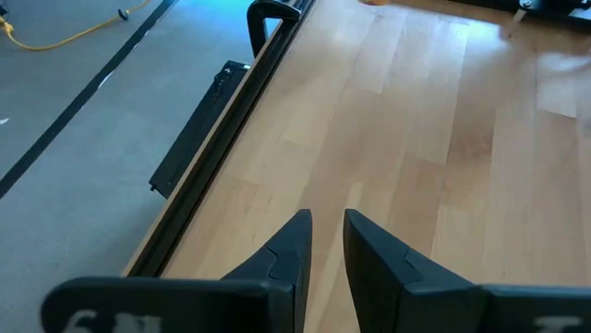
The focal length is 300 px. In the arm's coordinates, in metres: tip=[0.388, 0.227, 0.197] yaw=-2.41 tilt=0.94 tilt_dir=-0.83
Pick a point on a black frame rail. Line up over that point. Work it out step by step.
Black frame rail: at (159, 249)
Going straight down, the gripper lands at: (314, 309)
Error right in the picture ≈ -0.150 m
Error up in the picture ≈ 0.053 m
Picture right, in the arm's axes = (cos(yaw), sin(yaw)) = (cos(-2.41), sin(-2.41)) = (-0.744, -0.668)
Picture up, in the arm's axes = (-sin(yaw), cos(yaw)) = (0.668, -0.744)
Move = error right * picture right + error up * picture up = -0.150 * (-0.744, -0.668) + 0.053 * (0.668, -0.744) = (0.147, 0.061) m
Target = tip + move = (0.388, 0.227) + (0.147, 0.061) = (0.535, 0.288) m
Distance to move = sqrt(0.147^2 + 0.061^2) = 0.159 m
Lined up already (within 0.02 m)? 0.159 >= 0.02, so no
